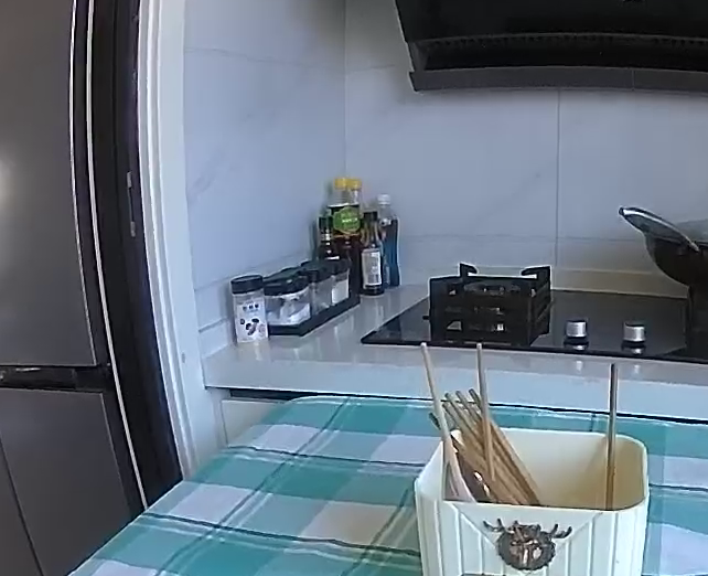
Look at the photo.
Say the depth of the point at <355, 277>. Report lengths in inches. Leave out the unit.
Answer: 57.0
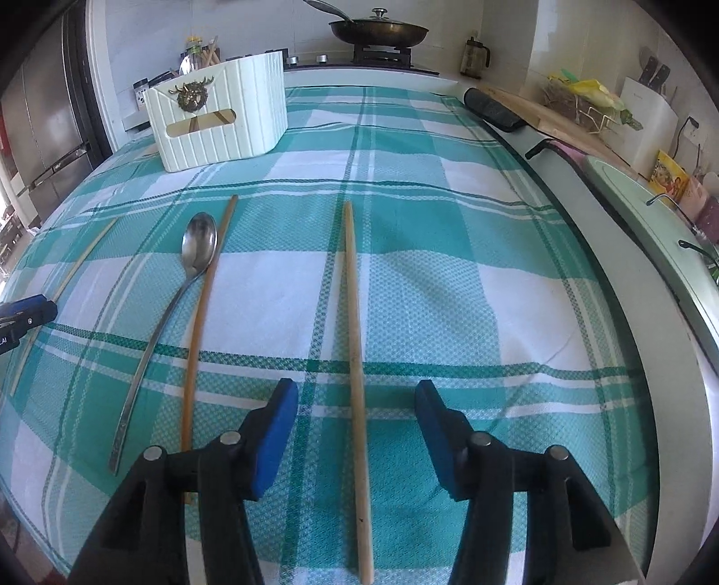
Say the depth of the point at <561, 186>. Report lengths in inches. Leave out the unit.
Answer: 8.0
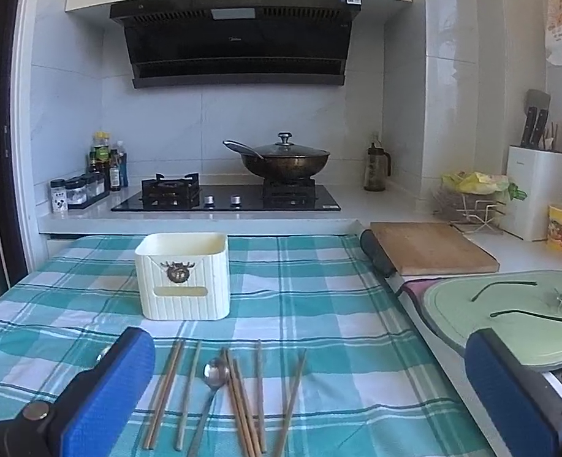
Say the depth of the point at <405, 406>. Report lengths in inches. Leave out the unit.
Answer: 16.8
